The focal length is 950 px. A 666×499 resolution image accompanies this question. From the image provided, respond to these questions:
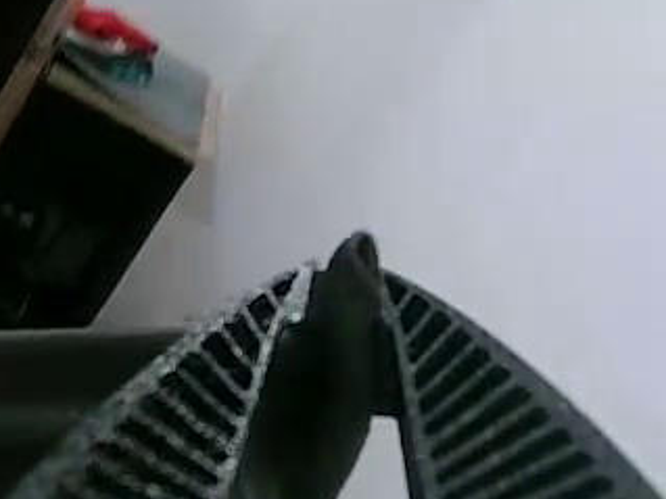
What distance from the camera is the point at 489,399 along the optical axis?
0.347 feet

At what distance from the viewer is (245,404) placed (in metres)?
0.110

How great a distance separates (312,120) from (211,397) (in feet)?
4.351

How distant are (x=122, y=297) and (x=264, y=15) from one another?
0.559 meters

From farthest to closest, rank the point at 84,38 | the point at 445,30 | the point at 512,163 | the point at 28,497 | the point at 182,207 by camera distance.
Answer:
the point at 182,207, the point at 84,38, the point at 445,30, the point at 512,163, the point at 28,497

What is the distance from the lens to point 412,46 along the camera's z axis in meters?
1.266

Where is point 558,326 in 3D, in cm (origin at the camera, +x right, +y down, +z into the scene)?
(20.6, 7.1, 86.3)

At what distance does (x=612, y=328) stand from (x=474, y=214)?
0.862ft

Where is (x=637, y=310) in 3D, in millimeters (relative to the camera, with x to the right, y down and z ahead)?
(256, 51, 791)

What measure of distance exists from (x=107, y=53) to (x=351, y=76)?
35.8 cm

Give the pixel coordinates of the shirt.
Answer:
[328,414]

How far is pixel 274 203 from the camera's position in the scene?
1.436 metres

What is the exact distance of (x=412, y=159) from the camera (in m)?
1.175

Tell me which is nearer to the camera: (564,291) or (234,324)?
(234,324)

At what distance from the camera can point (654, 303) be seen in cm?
77.8

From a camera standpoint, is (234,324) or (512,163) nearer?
(234,324)

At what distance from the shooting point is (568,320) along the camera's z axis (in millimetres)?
854

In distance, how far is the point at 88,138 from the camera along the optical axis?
4.531 ft
